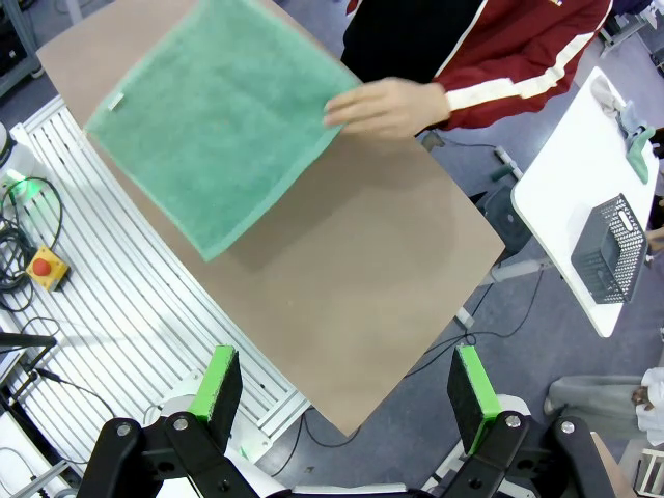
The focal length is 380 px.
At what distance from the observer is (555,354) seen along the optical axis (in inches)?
77.71

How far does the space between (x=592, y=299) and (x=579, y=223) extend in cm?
24.2

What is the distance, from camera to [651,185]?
1258 mm

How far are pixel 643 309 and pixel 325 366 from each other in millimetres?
3123

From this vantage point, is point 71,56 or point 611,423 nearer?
point 71,56

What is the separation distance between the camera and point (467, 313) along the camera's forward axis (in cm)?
182.6

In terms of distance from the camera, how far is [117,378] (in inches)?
27.81

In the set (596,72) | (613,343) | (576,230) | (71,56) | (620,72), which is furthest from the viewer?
(620,72)

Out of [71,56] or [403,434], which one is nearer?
[71,56]

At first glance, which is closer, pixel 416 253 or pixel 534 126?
pixel 416 253

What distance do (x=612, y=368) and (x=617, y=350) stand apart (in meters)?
0.154

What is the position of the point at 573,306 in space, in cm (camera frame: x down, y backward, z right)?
(31.8, -209.1, 155.7)

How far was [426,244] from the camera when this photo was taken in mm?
822

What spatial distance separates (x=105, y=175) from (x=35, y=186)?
198 mm

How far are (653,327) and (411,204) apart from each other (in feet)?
10.291

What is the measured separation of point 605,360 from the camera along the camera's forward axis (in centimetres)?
211.2

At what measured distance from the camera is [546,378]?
1920mm

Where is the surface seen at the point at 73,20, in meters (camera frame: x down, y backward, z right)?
(-1.216, -1.303, -1.334)

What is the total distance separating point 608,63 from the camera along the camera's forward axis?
8.416 ft

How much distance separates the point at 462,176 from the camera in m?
2.027

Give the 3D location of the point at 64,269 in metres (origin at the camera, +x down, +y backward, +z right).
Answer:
(0.026, -0.686, -0.595)

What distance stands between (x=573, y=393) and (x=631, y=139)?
1.324 metres

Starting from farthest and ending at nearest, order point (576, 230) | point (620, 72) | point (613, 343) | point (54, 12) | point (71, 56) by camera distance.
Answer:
point (620, 72)
point (613, 343)
point (54, 12)
point (576, 230)
point (71, 56)
